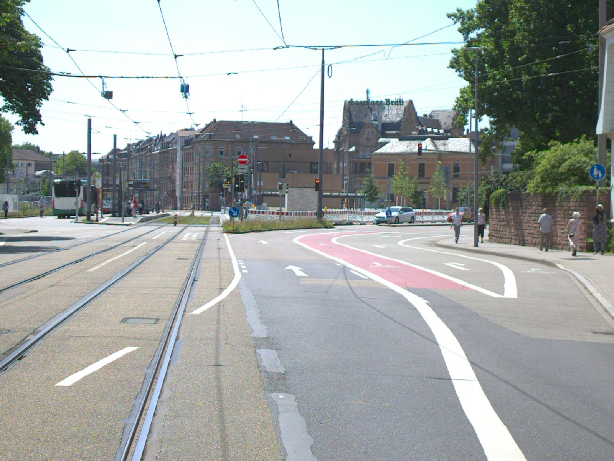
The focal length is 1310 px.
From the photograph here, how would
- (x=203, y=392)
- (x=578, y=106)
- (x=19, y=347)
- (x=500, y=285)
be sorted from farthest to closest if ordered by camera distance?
(x=578, y=106) → (x=500, y=285) → (x=19, y=347) → (x=203, y=392)

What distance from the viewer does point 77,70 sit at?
161ft

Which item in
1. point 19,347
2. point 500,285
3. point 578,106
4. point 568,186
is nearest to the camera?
point 19,347

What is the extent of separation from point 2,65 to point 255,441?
164 ft

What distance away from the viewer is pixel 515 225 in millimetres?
61921

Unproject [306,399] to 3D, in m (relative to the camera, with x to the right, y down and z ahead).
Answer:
(-0.01, 1.32, 10.38)

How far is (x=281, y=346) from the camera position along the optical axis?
14.1 m

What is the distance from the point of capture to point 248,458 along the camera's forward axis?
7906mm

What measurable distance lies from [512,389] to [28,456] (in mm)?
5613

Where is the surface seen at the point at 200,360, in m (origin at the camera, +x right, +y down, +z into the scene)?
(-1.01, 1.23, 12.52)

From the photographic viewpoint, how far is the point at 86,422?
8867 mm

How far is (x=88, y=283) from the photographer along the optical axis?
23340 millimetres

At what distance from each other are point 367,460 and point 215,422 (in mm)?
1446

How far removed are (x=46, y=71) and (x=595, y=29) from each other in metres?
24.4

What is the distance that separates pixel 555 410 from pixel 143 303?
9.20 meters

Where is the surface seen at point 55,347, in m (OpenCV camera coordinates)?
(-2.53, 1.16, 13.22)

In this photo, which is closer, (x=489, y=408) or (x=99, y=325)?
(x=489, y=408)

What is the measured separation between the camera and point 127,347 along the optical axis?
43.6 feet

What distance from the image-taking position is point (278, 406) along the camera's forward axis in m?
9.94

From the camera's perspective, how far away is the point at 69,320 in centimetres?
1644

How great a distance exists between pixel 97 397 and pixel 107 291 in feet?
38.0

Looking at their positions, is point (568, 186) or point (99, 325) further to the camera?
point (568, 186)

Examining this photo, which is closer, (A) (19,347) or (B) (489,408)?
(B) (489,408)
